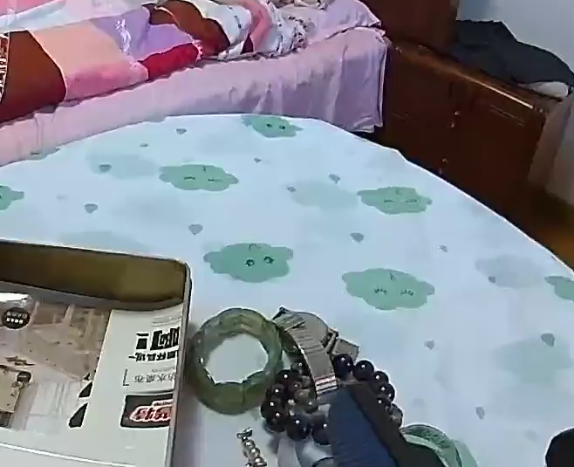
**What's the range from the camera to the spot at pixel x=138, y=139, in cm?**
It's about 52.9cm away.

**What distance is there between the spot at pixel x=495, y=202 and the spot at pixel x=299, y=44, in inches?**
Somewhere around 28.5in.

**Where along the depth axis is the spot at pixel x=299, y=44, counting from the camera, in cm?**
Estimated at 140.8cm.

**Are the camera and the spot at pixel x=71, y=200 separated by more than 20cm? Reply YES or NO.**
YES

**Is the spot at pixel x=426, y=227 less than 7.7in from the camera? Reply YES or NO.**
NO

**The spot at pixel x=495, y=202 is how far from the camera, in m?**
It's roughly 1.524m from the lens.

